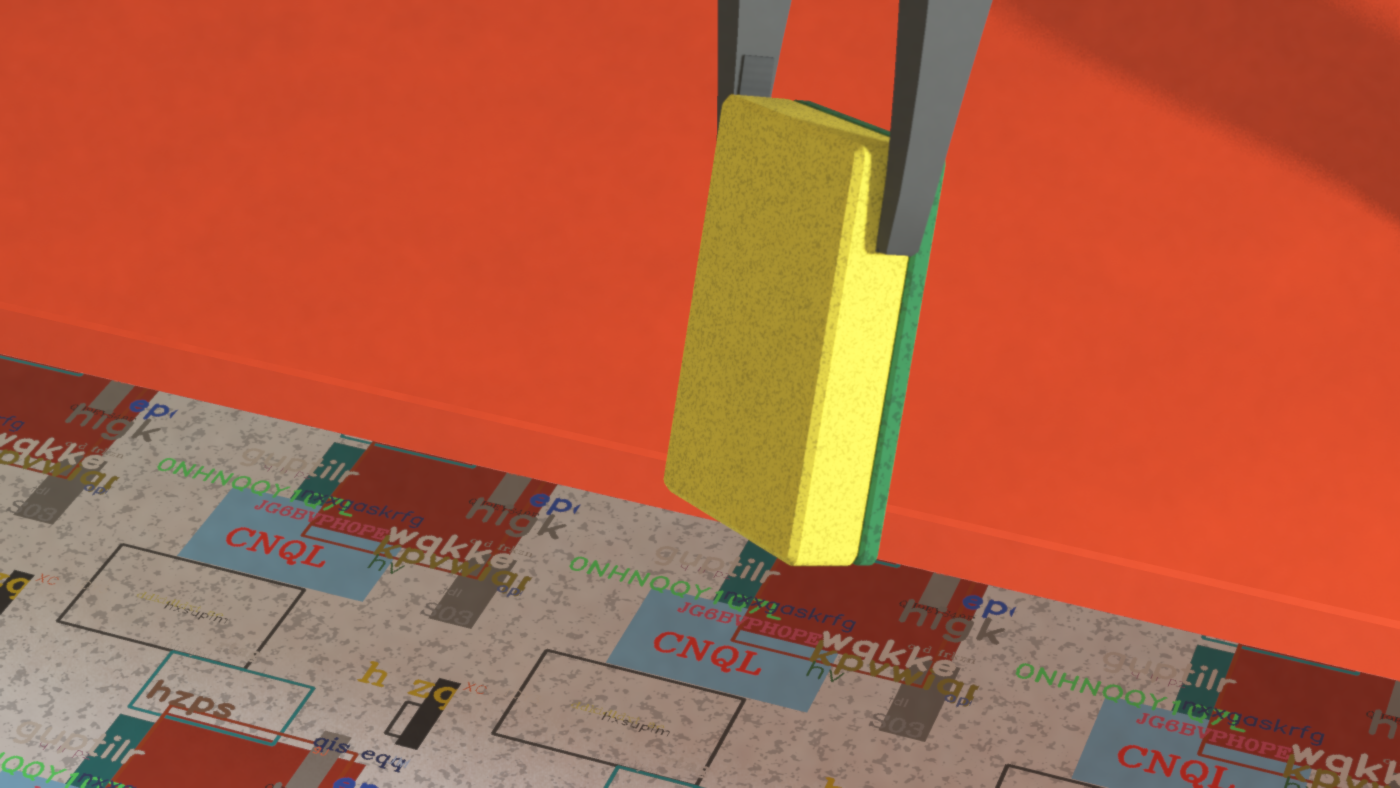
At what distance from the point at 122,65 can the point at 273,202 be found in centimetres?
14.2

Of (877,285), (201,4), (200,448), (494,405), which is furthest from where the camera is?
(200,448)

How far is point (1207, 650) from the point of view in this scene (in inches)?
89.03

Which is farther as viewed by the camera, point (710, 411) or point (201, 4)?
point (201, 4)

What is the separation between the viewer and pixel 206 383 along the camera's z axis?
4.358ft

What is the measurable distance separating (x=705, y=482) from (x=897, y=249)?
0.097 metres

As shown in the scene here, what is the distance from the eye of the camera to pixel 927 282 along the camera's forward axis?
1.363m

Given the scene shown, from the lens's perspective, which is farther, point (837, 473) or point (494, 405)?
point (494, 405)

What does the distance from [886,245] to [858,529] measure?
79 millimetres

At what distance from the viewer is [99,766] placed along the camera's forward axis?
215.8cm

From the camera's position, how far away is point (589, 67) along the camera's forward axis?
1506 millimetres

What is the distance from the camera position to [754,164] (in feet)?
2.892

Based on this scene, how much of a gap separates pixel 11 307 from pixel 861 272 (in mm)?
594

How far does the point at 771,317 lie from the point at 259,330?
500mm

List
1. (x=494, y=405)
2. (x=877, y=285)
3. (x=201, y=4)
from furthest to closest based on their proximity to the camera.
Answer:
(x=201, y=4)
(x=494, y=405)
(x=877, y=285)

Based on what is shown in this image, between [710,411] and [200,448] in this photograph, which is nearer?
[710,411]

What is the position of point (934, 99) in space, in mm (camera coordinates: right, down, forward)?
(59, -74, 830)

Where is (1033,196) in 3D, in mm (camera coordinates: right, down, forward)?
(144, -85, 1418)

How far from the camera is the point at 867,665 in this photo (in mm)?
2246

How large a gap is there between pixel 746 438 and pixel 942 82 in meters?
0.115

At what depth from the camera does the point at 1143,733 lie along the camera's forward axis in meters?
2.191

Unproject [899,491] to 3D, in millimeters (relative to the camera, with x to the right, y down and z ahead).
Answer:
(76, 37, 1246)

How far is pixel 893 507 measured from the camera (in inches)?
48.77
